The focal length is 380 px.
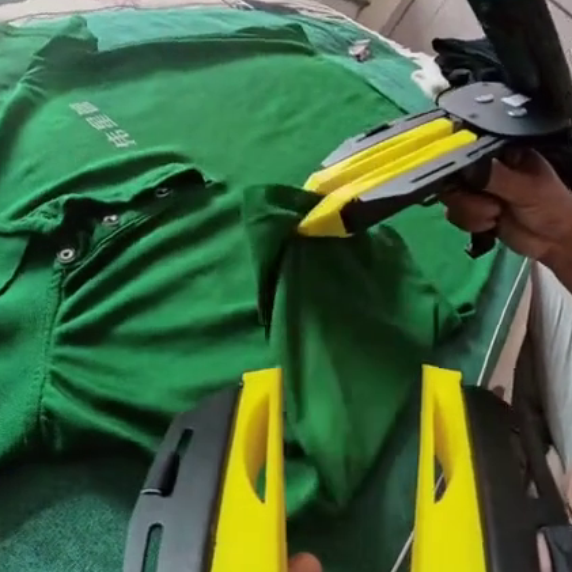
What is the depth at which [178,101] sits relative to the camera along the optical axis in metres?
0.484

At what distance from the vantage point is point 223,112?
1.617 ft

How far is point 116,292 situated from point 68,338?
0.051 meters

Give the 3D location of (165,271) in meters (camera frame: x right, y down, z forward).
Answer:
(-0.097, -0.014, 0.305)

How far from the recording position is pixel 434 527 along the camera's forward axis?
0.061m

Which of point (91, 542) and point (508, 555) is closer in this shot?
point (508, 555)

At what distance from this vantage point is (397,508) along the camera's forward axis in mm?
235

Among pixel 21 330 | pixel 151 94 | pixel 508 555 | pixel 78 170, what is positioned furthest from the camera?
pixel 151 94

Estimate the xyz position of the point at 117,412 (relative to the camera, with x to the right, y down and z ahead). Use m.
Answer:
(-0.108, 0.073, 0.221)

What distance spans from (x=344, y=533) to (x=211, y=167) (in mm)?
367

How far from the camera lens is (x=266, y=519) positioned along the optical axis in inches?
2.72

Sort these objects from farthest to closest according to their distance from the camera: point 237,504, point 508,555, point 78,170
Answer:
point 78,170
point 237,504
point 508,555

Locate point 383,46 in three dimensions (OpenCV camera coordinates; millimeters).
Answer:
(259, -748, 1057)

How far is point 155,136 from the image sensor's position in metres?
0.420

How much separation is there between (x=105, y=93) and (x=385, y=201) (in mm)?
442

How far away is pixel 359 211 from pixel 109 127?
1.149 ft

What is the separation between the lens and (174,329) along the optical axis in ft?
0.898

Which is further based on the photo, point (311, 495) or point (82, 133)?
point (82, 133)

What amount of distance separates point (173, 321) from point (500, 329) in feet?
1.193

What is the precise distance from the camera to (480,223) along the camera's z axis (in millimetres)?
233

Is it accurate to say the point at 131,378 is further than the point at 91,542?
Yes

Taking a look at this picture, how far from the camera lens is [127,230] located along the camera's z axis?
1.013 feet

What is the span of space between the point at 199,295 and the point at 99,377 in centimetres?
9.8
